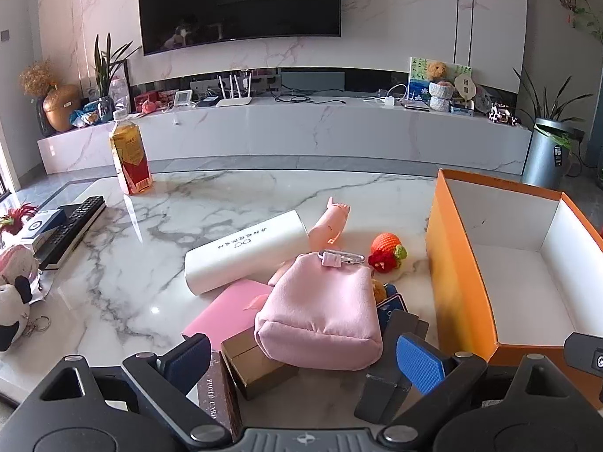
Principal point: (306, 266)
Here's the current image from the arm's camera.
(1) Hey, could you tell me where the pink pouch sits relative to the gripper camera? Give me x, y, z in inches, with the axes defined as x right, y down, z forward.
Solution: (0.3, 1.6, 8.8)
(2) Camera-frame coordinates of the crochet toy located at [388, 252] (x right, y down, z forward), in inches?
Solution: (4.1, -0.4, 15.9)
